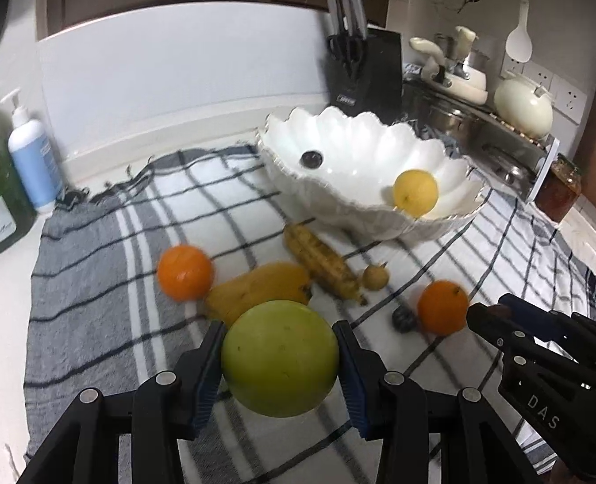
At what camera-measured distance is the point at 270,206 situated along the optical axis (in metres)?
0.30

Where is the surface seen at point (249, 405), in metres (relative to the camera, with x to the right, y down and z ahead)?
(-0.018, 0.063, 0.089)

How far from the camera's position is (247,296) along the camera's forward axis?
175 mm

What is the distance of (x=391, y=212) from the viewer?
199mm

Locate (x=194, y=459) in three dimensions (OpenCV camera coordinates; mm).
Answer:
(-61, 131, 117)

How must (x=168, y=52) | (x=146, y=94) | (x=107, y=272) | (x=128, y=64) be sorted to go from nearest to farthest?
1. (x=107, y=272)
2. (x=128, y=64)
3. (x=168, y=52)
4. (x=146, y=94)

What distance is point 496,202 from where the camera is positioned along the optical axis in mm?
392

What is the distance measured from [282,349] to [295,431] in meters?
0.10

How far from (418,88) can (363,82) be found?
21.0cm

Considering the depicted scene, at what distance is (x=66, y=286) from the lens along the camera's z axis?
7.40 inches

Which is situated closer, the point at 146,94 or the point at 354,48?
the point at 146,94

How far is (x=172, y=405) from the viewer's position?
6.1 cm

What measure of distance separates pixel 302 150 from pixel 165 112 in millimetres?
234

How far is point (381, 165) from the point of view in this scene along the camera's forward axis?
1.310 ft

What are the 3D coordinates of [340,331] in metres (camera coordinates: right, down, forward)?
(0.017, 0.035, 0.103)

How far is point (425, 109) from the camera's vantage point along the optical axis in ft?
1.76

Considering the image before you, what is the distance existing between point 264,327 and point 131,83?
41.7 cm

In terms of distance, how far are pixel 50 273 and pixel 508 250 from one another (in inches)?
22.36

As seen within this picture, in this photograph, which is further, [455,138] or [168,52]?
[455,138]

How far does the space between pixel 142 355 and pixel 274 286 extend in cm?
11.1

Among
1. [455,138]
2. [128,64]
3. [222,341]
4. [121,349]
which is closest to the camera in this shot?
[222,341]

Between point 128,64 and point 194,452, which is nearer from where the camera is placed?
point 194,452

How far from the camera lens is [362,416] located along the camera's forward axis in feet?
0.21
